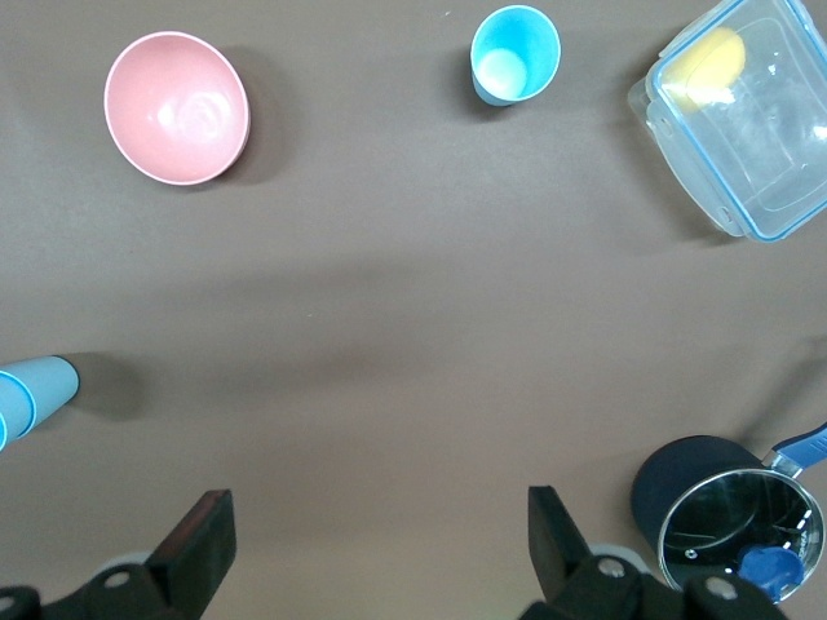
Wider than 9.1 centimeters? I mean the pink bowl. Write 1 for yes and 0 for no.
1
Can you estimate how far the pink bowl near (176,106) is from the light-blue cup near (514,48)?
34.1 centimeters
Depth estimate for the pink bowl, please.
49.7 centimeters
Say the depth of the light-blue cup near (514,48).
48.6 centimeters
